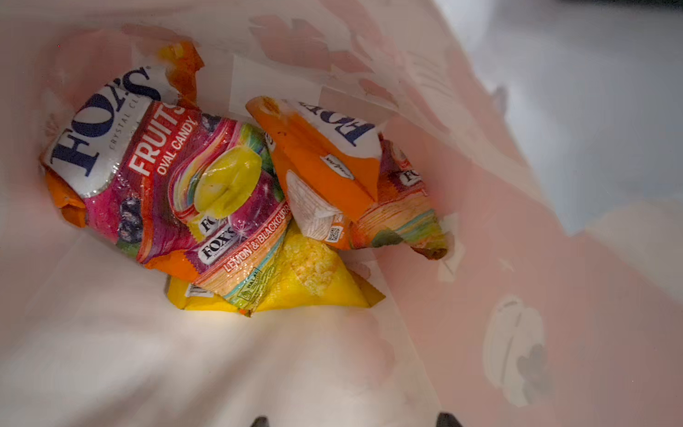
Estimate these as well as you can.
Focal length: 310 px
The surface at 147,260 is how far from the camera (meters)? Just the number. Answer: 0.179
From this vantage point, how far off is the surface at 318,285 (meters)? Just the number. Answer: 0.200
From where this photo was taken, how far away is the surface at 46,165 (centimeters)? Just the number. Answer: 17.0
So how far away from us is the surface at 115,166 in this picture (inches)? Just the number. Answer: 6.6
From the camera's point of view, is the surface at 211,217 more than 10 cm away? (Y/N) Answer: Y.
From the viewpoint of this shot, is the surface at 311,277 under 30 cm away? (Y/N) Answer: Y.
